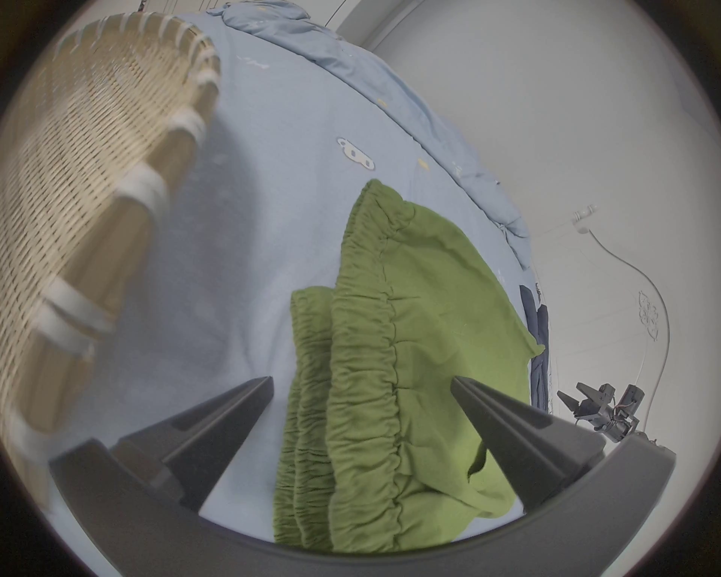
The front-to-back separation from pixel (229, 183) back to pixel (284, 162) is 30 millimetres.
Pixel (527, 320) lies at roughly 464 millimetres from the camera.
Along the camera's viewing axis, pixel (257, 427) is 68 millimetres out.
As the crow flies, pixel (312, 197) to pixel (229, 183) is 56 millimetres.
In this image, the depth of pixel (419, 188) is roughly 250 millimetres.
